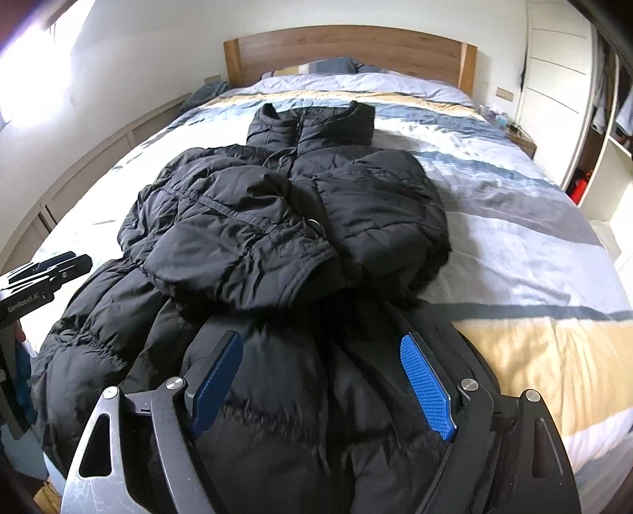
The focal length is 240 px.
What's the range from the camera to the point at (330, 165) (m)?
0.372 m
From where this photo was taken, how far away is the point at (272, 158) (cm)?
41.1 cm
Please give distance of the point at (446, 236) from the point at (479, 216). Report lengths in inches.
6.5 in
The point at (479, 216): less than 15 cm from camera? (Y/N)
N
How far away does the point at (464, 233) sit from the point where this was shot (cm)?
31.5 cm
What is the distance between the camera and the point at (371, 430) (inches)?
5.7 in
